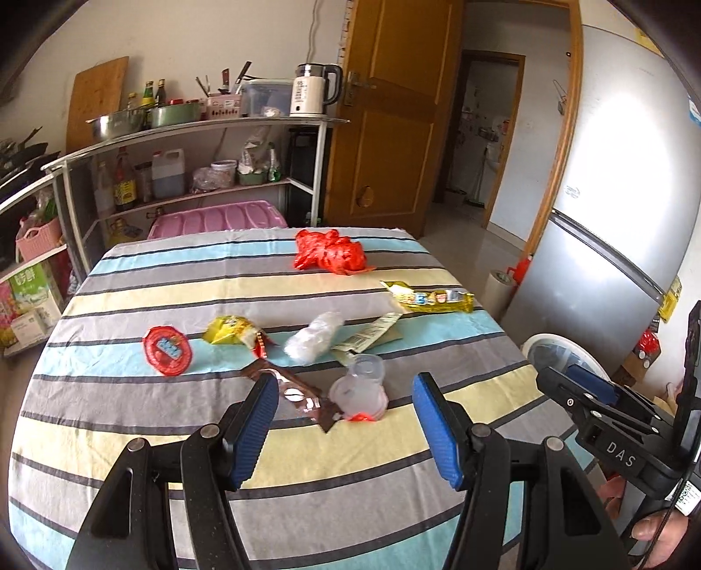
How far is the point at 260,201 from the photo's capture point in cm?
110.7

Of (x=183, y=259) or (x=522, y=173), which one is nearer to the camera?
(x=183, y=259)

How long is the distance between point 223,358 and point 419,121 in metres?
1.539

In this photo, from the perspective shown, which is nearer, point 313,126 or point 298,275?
point 298,275

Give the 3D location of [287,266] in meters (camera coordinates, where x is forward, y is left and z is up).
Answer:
(0.354, 0.081, 0.055)

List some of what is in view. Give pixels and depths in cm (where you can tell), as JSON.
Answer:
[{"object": "brown wrapper", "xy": [298, 392], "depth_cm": 19.0}, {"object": "striped counter", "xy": [175, 280], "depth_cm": 29.7}, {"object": "clear plastic cup", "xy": [362, 390]}, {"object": "striped tabletop", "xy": [95, 444]}, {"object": "red bag", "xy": [330, 251], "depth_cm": 32.4}, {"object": "red lid", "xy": [168, 350], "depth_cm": 18.6}]

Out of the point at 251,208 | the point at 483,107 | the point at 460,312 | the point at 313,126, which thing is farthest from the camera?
the point at 483,107

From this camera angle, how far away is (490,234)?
7.478ft

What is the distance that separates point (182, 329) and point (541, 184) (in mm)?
2640

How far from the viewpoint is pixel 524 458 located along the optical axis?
0.061 meters

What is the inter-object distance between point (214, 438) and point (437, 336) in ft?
0.831

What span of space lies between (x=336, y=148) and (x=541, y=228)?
1066mm

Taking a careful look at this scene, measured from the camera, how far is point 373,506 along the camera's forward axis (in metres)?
0.140

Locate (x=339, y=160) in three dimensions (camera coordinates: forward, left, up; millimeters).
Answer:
(1127, 35, 684)

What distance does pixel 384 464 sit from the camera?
0.165m

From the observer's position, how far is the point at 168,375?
7.56 inches

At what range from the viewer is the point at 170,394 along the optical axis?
0.587 feet

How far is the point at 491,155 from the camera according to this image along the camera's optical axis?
2.869m
